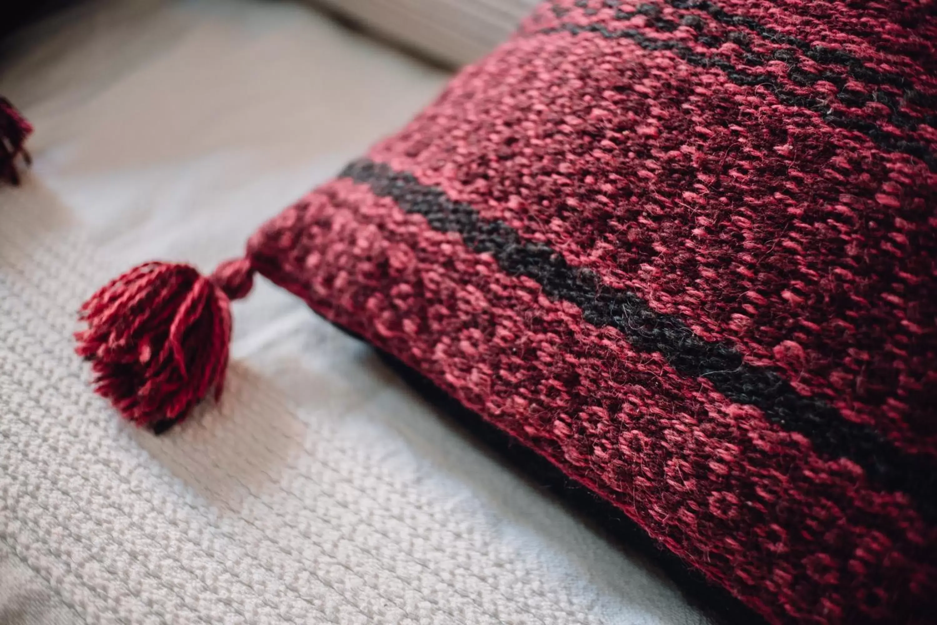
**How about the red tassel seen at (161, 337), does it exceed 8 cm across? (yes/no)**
No.

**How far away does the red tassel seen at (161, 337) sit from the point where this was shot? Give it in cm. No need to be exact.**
Approx. 31 cm.

